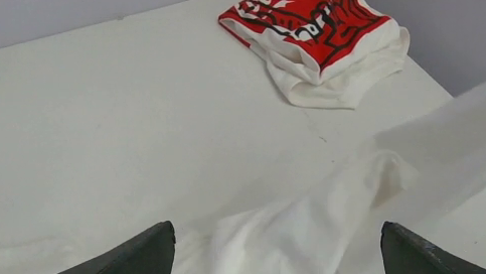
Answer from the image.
Q1. how far from the white cloth seen at (279,270) are the gripper tips right now
A1. Roughly 16.3 cm.

